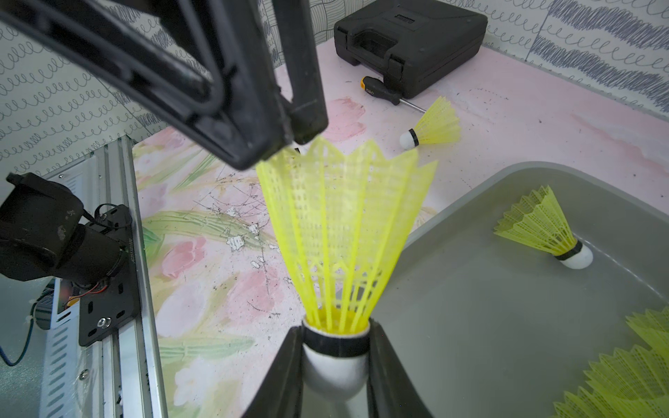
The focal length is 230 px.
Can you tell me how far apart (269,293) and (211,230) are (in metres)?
0.139

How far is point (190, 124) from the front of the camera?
54 mm

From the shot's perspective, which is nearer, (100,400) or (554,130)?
(100,400)

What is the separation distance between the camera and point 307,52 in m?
0.085

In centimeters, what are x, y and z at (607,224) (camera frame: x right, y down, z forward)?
(27.9, 1.9, 23.5)

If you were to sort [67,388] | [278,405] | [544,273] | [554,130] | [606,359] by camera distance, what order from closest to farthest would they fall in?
[278,405] → [606,359] → [544,273] → [67,388] → [554,130]

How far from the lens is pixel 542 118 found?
35.6 centimetres

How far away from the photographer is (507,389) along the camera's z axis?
20.9 cm

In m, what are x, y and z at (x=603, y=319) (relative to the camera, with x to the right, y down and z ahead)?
(0.258, 0.102, 0.221)

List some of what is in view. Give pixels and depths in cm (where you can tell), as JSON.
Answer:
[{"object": "neon yellow shuttlecock", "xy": [340, 232]}, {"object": "orange-and-black screwdriver", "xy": [383, 92], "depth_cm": 42.1}]

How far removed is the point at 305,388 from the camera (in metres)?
0.203

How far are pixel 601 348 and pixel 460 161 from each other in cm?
23.0

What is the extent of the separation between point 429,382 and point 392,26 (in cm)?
51.7

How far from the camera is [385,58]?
409mm

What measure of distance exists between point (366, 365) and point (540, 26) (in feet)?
1.936

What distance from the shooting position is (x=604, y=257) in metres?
0.245

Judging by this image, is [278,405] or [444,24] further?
[444,24]

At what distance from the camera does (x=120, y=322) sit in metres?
0.292
